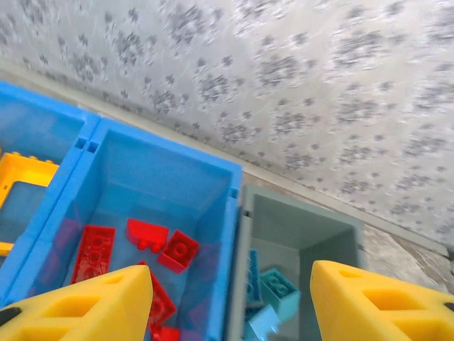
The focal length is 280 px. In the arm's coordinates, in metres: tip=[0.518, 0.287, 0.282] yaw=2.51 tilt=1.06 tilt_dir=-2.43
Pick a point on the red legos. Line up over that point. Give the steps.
Red legos: at (178, 251)
Spot straight below the gripper: (160, 316)
Offset right in the picture ≈ 0.024 m
Offset up in the picture ≈ 0.072 m
Picture right, in the arm's axes = (cos(yaw), sin(yaw)) = (cos(2.51), sin(2.51)) = (-0.807, 0.590)
Picture up, in the arm's axes = (-sin(yaw), cos(yaw)) = (-0.590, -0.807)
Move = offset right · picture right + offset up · picture up = 0.024 · (-0.807, 0.590) + 0.072 · (-0.590, -0.807) = (-0.062, -0.044) m
Goal = tip + move = (0.518, 0.287) + (-0.062, -0.044) = (0.456, 0.243) m
Distance to move = √((-0.062)² + (-0.044)²) = 0.076 m
Lined up already (within 0.02 m)? 0.076 ≥ 0.02, so no
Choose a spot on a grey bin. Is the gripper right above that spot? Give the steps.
Grey bin: at (298, 227)
Spot straight below the gripper: (160, 316)
Offset right in the picture ≈ 0.165 m
Offset up in the picture ≈ 0.106 m
Picture right, in the arm's axes = (cos(yaw), sin(yaw)) = (cos(2.51), sin(2.51)) = (-0.807, 0.590)
Picture up, in the arm's axes = (-sin(yaw), cos(yaw)) = (-0.590, -0.807)
Move = offset right · picture right + offset up · picture up = 0.165 · (-0.807, 0.590) + 0.106 · (-0.590, -0.807) = (-0.196, 0.012) m
Goal = tip + move = (0.518, 0.287) + (-0.196, 0.012) = (0.322, 0.299) m
Distance to move = √((-0.196)² + 0.012²) = 0.196 m
Lined up (within 0.02 m)? 0.196 ≥ 0.02, so no
